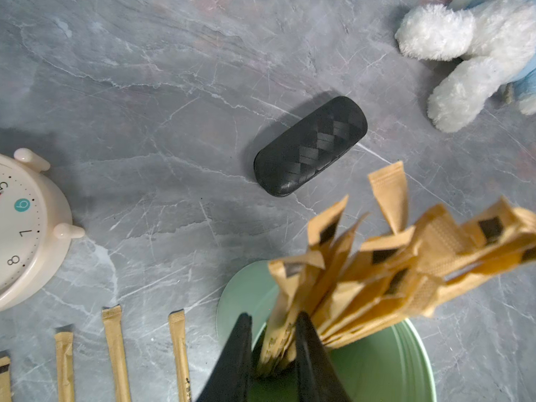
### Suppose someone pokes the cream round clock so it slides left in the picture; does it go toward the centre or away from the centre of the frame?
away from the centre

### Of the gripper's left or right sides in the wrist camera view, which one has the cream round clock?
left

